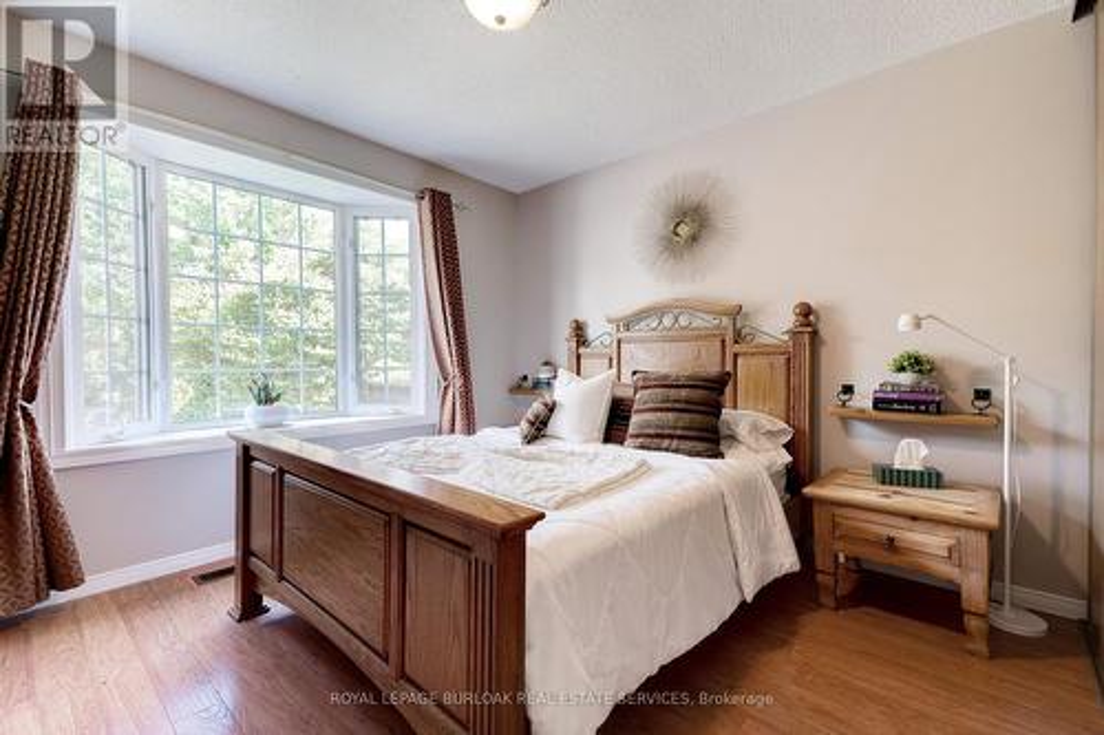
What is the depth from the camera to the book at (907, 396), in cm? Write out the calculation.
Edges: (872, 396), (943, 396)
Real size across the line of sight: about 32.1 cm
Size in the image = 943 - 872 = 71 px
Focal length: about 500 px
Depth = focal length * real size / size in the image = 500 * 32.1 / 71 = 226.1 cm
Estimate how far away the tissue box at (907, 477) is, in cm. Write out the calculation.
Edges: (872, 473), (943, 478)
Real size across the line of sight: about 31.3 cm
Size in the image = sqrt((943 - 872)^2 + (478 - 473)^2) = 71 px
Depth = focal length * real size / size in the image = 500 * 31.3 / 71 = 220.4 cm
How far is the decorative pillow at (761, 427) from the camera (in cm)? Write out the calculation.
Edges: (720, 418), (792, 437)
Real size across the line of sight: about 38.4 cm
Size in the image = sqrt((792 - 720)^2 + (437 - 418)^2) = 74 px
Depth = focal length * real size / size in the image = 500 * 38.4 / 74 = 259.5 cm
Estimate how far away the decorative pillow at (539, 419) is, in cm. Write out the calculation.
Edges: (545, 394), (527, 444)
Real size across the line of sight: about 30.2 cm
Size in the image = sqrt((545 - 527)^2 + (444 - 394)^2) = 53 px
Depth = focal length * real size / size in the image = 500 * 30.2 / 53 = 284.9 cm
